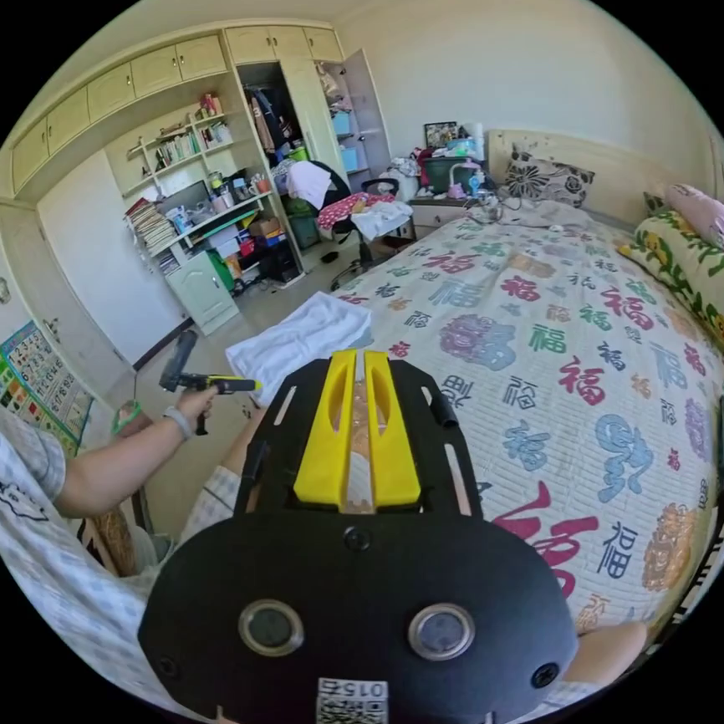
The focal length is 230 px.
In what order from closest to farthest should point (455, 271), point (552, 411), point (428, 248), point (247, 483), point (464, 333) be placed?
1. point (247, 483)
2. point (552, 411)
3. point (464, 333)
4. point (455, 271)
5. point (428, 248)

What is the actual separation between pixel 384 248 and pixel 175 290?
181.6 cm

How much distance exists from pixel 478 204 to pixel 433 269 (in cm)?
110.7

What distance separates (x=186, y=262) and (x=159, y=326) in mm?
954

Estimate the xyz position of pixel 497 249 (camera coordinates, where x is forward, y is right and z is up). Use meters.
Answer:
(0.818, 0.565, 0.466)

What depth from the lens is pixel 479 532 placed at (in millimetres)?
44

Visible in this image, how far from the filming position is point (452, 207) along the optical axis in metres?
1.448

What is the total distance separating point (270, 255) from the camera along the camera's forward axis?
201.5cm

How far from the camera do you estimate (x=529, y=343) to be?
1.489 ft

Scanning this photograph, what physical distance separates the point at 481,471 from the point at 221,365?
5.618 ft

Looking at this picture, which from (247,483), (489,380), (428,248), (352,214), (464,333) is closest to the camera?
(247,483)

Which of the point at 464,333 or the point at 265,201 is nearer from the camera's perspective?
the point at 464,333

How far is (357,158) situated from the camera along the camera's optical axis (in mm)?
2121

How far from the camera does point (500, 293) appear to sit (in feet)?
1.989

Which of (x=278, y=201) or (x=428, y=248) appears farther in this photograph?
(x=278, y=201)

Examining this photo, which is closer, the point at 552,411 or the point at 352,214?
the point at 552,411

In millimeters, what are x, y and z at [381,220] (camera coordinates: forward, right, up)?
(1226, 114, 825)

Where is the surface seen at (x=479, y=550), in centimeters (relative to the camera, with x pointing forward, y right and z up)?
(4.0, 2.7, -4.4)

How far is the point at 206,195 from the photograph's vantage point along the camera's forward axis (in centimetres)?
160.3

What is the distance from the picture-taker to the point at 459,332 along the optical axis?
53.0cm

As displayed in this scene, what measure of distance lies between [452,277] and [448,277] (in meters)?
0.014

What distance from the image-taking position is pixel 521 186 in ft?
3.642

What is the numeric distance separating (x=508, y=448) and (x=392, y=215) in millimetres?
1417
